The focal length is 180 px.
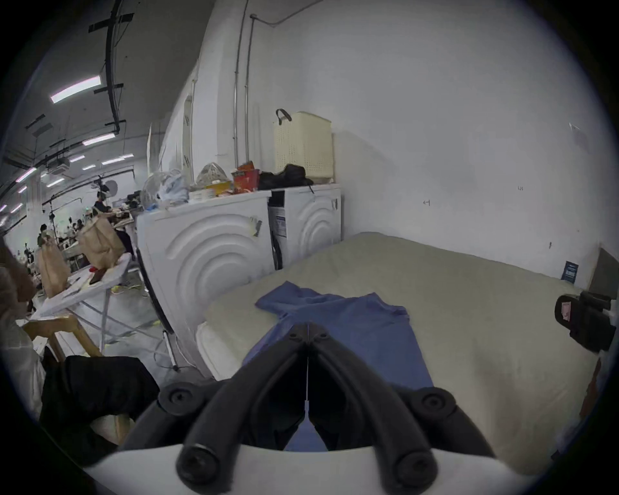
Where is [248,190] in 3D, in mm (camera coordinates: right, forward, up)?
(-270, 748, 254)

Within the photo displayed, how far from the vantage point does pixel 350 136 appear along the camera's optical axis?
3.903ft

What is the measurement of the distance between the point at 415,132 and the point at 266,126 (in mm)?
1386

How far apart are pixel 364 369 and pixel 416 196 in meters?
1.241

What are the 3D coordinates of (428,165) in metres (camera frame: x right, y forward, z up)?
(0.742, 0.916, 0.521)

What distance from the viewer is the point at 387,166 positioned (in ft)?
3.607

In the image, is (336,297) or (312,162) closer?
(336,297)

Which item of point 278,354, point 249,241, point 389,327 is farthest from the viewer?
point 249,241

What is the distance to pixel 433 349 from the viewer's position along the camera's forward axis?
0.336m

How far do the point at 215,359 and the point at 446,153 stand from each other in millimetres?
1461

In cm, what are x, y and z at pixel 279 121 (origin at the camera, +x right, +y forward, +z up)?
(-20.8, 102.4, 85.3)

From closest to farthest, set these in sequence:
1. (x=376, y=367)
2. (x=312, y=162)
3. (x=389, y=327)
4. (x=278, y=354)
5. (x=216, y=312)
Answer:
(x=278, y=354) < (x=376, y=367) < (x=389, y=327) < (x=216, y=312) < (x=312, y=162)

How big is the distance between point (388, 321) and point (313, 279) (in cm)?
33.2

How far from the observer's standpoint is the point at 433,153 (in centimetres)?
86.6

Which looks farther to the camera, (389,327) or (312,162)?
(312,162)

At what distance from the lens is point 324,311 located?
1.638 feet

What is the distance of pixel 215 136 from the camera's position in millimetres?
1244

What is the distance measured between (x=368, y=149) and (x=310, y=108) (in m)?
0.669

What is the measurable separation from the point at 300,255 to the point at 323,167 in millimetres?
637

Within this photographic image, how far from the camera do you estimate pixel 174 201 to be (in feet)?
2.002

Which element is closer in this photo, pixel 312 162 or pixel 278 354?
pixel 278 354

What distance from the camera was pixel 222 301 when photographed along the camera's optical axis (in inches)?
22.30

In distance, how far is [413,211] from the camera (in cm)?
107.6
